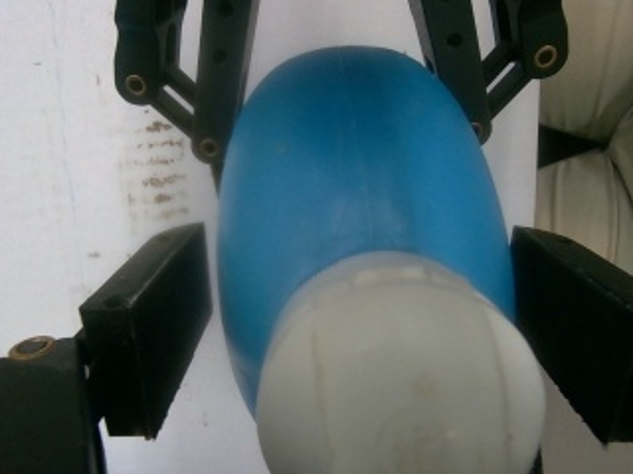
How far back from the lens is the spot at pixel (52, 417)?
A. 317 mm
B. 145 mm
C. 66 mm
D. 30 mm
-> C. 66 mm
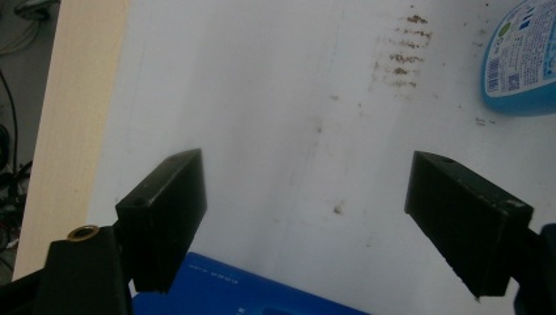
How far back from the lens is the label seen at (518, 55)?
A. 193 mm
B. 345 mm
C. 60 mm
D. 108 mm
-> A. 193 mm
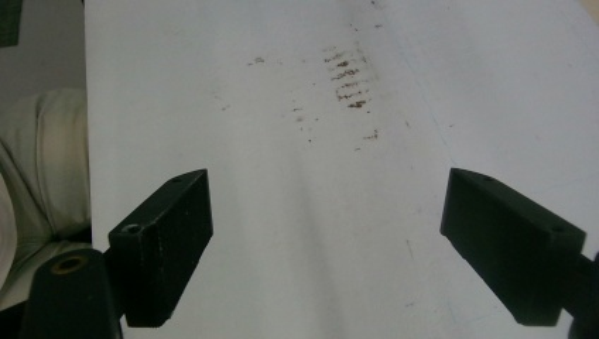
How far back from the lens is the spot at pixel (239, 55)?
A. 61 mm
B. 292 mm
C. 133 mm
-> B. 292 mm
